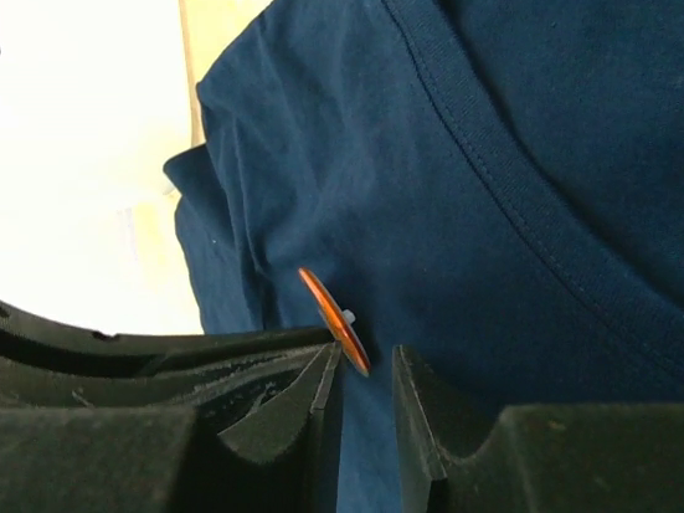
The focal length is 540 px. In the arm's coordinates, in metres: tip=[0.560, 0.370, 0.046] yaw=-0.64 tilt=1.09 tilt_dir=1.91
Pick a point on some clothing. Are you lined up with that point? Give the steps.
Clothing: at (580, 215)
Spot straight below the gripper: (413, 340)
Error right in the image ~ 0.052 m
Error up in the image ~ 0.046 m
Image right, in the arm's axes = (cos(yaw), sin(yaw)) = (cos(-0.64), sin(-0.64)) = (0.802, -0.597)
Image up, in the arm's axes = (-sin(yaw), cos(yaw)) = (0.597, 0.802)
Move = error right * image right + error up * image up = 0.052 * (0.802, -0.597) + 0.046 * (0.597, 0.802) = (0.069, 0.006) m
Goal = tip + move = (0.560, 0.370) + (0.069, 0.006) = (0.629, 0.376) m
Length of the move = sqrt(0.069**2 + 0.006**2) = 0.069 m
Lined up (within 0.02 m)? 0.069 >= 0.02, so no
